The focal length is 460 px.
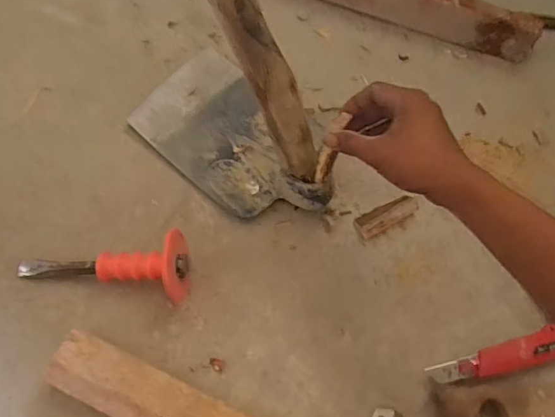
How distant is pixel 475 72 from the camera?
0.669 metres

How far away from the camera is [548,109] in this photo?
659 millimetres

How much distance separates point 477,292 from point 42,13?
71.1 cm

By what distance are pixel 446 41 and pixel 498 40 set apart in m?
0.065

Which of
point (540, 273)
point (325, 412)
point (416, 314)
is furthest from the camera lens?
point (416, 314)

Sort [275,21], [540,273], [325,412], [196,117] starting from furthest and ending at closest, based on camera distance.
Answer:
[275,21] → [196,117] → [325,412] → [540,273]

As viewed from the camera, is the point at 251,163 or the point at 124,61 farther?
the point at 124,61

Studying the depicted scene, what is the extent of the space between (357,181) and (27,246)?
16.46 inches

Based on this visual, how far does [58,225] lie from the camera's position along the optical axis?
0.550 meters

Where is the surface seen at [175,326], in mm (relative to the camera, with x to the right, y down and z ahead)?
(-116, 133, 506)

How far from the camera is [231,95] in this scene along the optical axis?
0.619 meters

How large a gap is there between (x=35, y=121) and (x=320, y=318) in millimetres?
452

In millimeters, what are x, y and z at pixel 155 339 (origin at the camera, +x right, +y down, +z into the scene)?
(-137, 147, 500)

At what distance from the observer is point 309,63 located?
0.671 m

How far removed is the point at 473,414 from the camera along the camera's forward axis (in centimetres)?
46.7

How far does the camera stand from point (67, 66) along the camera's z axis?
63.8cm

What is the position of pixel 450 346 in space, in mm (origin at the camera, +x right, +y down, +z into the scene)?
(189, 152, 521)

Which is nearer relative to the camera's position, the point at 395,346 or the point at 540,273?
the point at 540,273

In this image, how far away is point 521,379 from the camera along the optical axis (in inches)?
19.36

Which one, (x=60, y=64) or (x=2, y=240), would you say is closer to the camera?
(x=2, y=240)

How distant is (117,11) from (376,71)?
39.2cm

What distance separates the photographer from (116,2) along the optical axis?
27.02 inches

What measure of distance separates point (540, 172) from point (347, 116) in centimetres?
31.2
